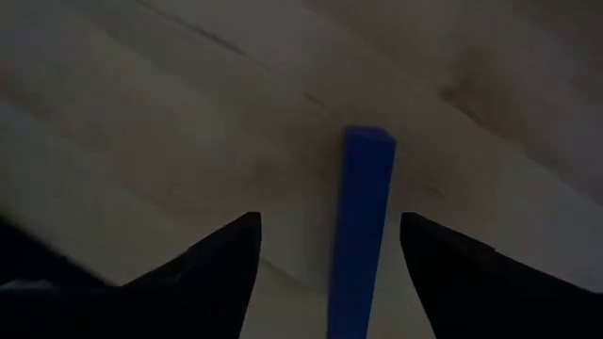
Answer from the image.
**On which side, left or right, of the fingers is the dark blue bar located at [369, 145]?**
Right.

